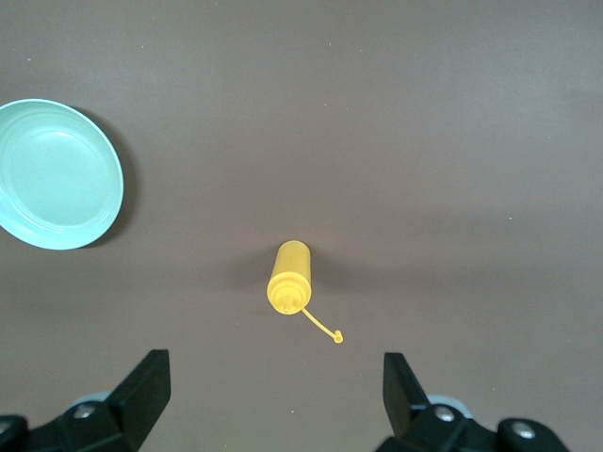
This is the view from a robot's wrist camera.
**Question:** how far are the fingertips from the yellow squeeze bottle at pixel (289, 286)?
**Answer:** Approx. 0.213 metres.

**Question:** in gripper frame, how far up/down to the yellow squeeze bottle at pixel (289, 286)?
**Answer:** Down by 0.026 metres.

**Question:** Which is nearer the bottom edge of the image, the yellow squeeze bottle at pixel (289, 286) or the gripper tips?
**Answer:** The gripper tips.

